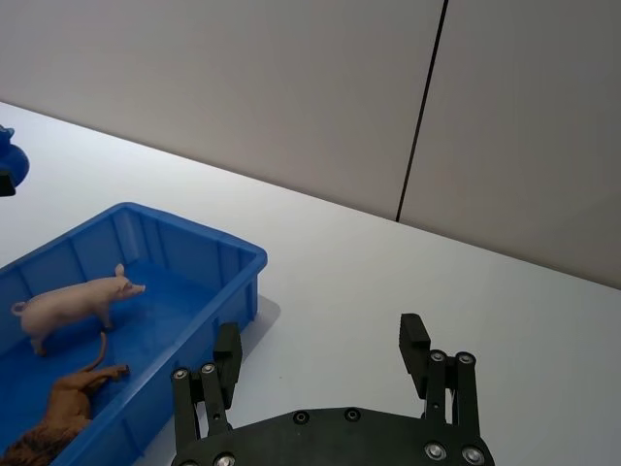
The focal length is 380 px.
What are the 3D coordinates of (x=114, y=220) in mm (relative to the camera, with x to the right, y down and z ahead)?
(-196, -13, 385)

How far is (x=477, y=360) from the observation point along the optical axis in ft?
1.132

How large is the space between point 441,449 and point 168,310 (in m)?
0.320

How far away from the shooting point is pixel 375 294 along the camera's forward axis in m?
0.409

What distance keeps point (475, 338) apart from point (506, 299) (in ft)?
0.249

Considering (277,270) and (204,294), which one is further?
(277,270)

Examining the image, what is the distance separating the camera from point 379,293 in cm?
41.1

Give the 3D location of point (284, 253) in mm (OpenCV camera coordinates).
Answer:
(-28, 24, 457)

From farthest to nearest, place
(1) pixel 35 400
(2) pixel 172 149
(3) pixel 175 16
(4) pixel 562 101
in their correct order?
1. (2) pixel 172 149
2. (3) pixel 175 16
3. (4) pixel 562 101
4. (1) pixel 35 400

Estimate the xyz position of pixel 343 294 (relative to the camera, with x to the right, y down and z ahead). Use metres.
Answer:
(0.037, 0.065, 0.406)

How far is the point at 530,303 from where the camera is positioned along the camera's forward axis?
0.410 metres

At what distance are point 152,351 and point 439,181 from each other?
37.5 centimetres

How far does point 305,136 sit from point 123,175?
0.291 meters

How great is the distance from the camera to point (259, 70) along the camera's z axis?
52.0 cm

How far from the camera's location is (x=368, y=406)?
0.303m

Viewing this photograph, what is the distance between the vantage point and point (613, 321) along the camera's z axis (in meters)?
0.393

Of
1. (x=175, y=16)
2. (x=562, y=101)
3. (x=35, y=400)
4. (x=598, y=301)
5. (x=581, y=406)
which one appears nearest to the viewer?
(x=35, y=400)

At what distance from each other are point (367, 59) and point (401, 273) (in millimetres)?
253

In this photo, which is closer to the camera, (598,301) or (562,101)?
(562,101)

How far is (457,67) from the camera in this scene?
1.338 ft

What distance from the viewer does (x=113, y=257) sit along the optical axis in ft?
1.293

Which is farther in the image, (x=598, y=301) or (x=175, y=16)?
(x=175, y=16)

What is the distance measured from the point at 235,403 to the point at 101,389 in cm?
10.5
